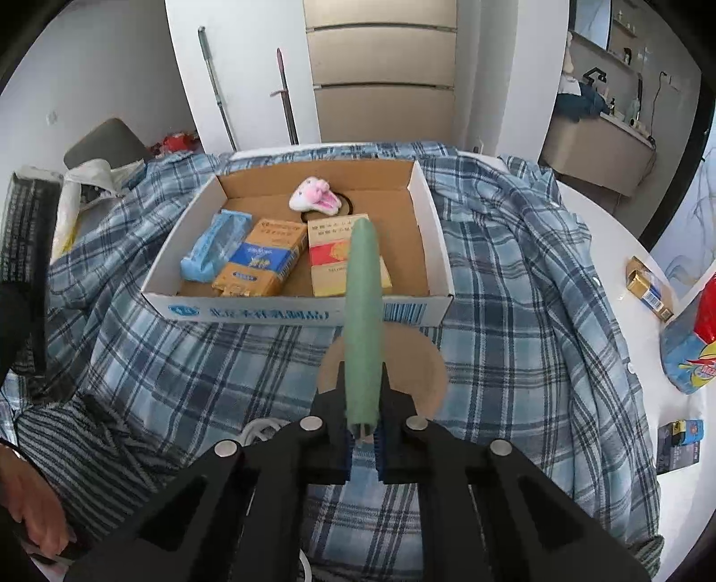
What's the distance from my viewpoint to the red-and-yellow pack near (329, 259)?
The camera is 8 in from the red-and-yellow pack near (329, 259).
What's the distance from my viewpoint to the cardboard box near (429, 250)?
The camera is 9 in from the cardboard box near (429, 250).
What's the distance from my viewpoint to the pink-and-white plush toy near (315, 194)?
The camera is 10 in from the pink-and-white plush toy near (315, 194).
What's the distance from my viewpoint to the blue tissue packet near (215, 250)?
The camera is 9 in from the blue tissue packet near (215, 250).
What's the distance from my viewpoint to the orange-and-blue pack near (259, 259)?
The camera is 9 in from the orange-and-blue pack near (259, 259).
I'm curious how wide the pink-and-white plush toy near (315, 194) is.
About 2 in.
